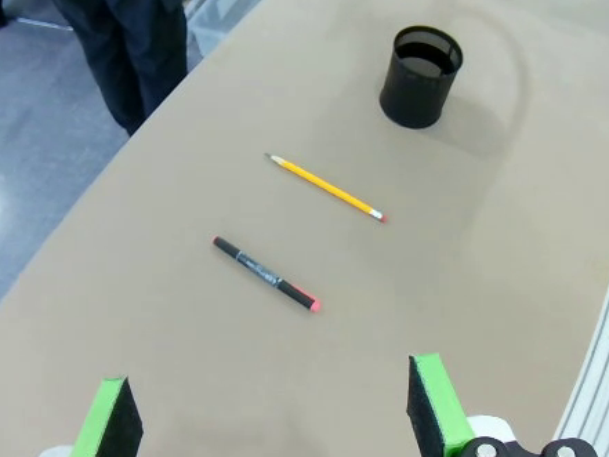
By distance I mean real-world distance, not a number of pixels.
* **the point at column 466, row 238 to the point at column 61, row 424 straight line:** 0.49 m
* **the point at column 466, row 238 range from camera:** 0.56 m
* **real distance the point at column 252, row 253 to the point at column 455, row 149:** 0.28 m
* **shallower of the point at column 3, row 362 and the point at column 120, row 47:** the point at column 3, row 362
